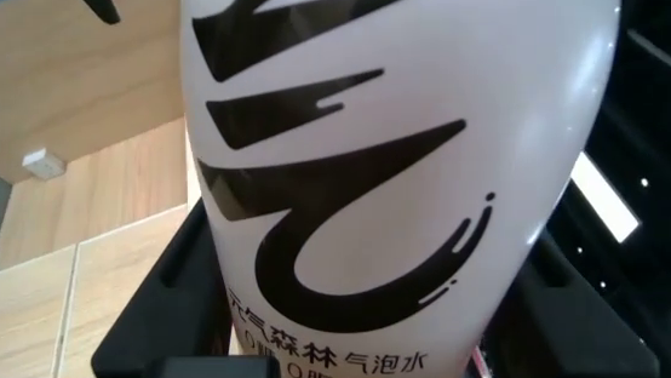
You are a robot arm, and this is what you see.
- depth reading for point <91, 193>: 1.239 m
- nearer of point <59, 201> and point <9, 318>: point <9, 318>
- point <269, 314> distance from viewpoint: 0.075 m
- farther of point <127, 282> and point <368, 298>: point <127, 282>
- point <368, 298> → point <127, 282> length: 0.364 m
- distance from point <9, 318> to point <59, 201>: 1.009 m
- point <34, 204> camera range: 1.242 m
